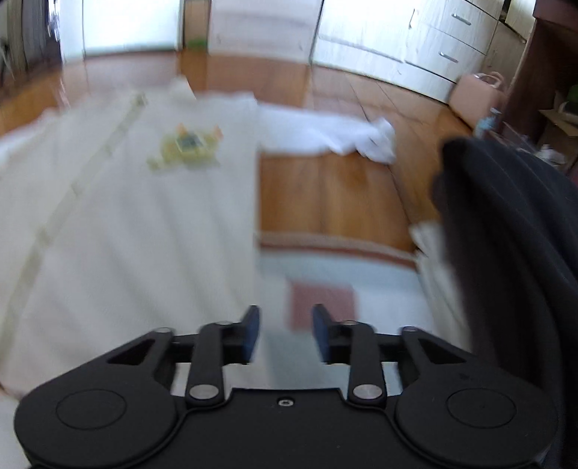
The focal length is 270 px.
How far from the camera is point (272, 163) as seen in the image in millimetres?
402

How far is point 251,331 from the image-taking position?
0.100 m

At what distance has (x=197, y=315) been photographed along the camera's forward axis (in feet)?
0.740

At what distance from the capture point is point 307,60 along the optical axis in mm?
979

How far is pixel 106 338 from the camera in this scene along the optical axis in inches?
7.50

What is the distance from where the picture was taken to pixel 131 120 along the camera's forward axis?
453 millimetres

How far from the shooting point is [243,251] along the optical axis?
0.924ft

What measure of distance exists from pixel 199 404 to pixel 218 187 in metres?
0.319

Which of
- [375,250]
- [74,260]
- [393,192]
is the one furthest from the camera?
[393,192]

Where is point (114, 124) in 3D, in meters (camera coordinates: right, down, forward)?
(-0.344, -0.226, 0.438)

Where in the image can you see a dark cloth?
[513, 233]

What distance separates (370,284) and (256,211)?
15.5 centimetres

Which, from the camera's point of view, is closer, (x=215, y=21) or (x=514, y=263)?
(x=514, y=263)

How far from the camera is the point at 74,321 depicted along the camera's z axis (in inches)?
7.51

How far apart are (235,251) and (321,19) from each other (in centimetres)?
105.4

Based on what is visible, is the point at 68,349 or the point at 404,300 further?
the point at 404,300

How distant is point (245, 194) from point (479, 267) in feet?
0.911

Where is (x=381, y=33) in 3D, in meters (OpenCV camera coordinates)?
(0.377, -0.817, 0.850)
